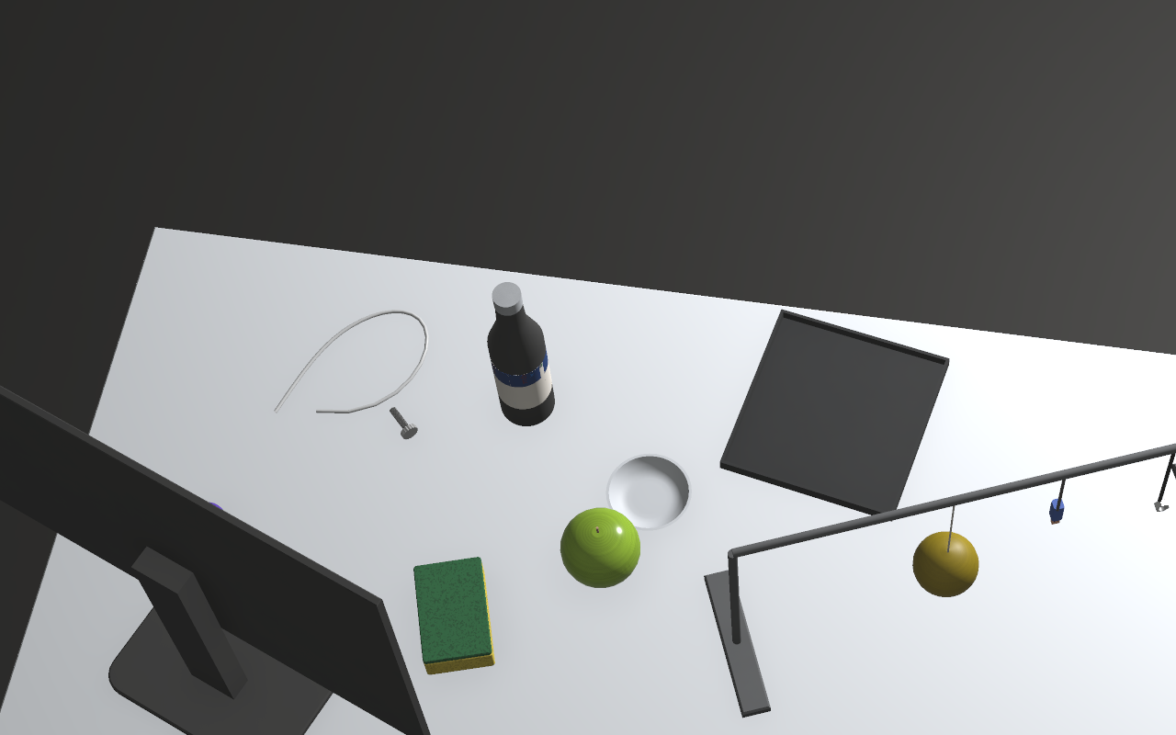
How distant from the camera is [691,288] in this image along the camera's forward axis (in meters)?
3.817

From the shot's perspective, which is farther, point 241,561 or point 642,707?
point 642,707

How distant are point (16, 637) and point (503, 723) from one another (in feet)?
4.337

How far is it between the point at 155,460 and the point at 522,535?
419mm

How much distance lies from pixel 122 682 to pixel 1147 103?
207.5cm

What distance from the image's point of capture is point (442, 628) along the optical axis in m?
2.540

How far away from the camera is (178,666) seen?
2.569m

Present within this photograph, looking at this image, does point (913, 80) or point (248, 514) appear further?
point (913, 80)

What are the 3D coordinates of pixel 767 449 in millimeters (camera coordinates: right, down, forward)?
(194, 89, 2651)

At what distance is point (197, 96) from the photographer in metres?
4.066

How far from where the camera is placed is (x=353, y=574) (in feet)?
8.587

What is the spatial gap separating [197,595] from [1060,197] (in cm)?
192.5

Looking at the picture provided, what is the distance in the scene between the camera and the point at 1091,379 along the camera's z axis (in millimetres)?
2667

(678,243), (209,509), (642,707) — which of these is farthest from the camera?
(678,243)

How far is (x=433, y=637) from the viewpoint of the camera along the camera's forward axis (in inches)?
99.85

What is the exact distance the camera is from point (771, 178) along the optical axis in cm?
390.5

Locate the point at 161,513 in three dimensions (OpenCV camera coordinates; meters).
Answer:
(-0.385, 0.131, 2.217)
